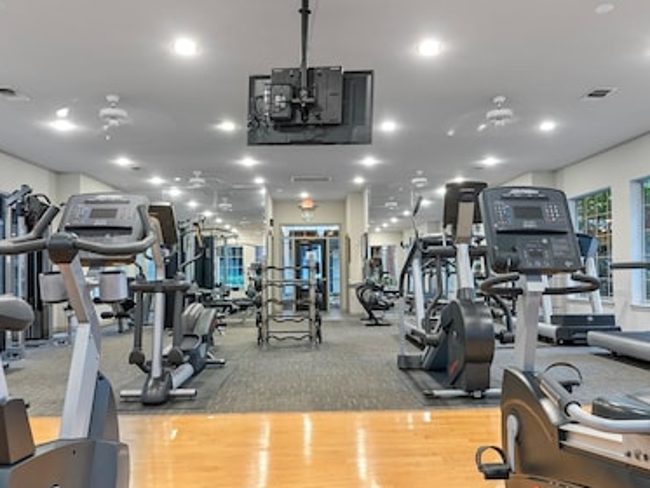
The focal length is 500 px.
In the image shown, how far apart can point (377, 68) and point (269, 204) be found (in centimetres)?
721

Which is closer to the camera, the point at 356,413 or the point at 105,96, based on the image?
the point at 356,413

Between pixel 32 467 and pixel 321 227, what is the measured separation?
39.3 feet

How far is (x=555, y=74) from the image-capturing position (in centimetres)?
507

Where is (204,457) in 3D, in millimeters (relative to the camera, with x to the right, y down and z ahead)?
(-683, 1217, 2818)

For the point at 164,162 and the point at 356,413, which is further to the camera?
the point at 164,162

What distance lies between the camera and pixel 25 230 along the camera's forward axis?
6418mm

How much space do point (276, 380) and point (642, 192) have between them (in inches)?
255

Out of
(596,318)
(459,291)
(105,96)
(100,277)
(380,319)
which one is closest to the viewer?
(100,277)

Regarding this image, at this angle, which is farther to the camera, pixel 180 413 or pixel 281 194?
pixel 281 194

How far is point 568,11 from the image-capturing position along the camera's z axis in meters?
3.86

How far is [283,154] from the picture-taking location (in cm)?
804

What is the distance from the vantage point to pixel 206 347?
546 centimetres

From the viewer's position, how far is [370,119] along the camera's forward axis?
156 inches

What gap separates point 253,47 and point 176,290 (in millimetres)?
2173

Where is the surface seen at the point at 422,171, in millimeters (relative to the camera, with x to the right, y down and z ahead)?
(1884, -1380, 9709)

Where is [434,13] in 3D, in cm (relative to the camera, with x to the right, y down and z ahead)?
(83, -175, 386)

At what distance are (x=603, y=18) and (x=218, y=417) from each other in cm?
423

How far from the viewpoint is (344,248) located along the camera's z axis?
1243 cm

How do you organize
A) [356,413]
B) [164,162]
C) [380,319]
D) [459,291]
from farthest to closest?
[380,319] → [164,162] → [459,291] → [356,413]

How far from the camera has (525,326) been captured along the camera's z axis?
2203 mm

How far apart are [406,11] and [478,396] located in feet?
10.0

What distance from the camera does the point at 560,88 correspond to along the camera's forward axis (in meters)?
5.44
